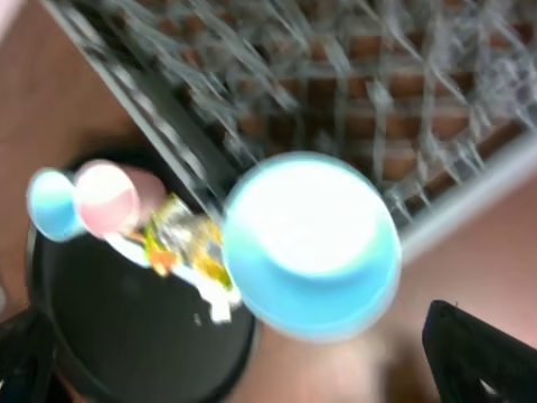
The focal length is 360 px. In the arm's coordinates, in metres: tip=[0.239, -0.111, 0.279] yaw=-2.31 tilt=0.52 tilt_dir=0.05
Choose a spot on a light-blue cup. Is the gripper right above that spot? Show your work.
Light-blue cup: at (313, 251)
Spot straight below the gripper: (338, 229)
Gap right in the image ≈ -0.019 m
Gap up in the image ≈ -0.019 m
Image right, in the arm's axes = (cos(yaw), sin(yaw)) = (cos(-2.31), sin(-2.31)) = (-0.674, -0.739)
Image up, in the arm's axes = (-sin(yaw), cos(yaw)) = (0.739, -0.674)
Move = gap right × image right + gap up × image up = -0.019 × (-0.674, -0.739) + (-0.019) × (0.739, -0.674) = (-0.001, 0.027) m
Target = tip + move = (0.239, -0.111) + (-0.001, 0.027) = (0.238, -0.084) m
Distance to move = √((-0.001)² + 0.027²) = 0.027 m
Lined up (within 0.02 m)? 0.027 ≥ 0.02, so no
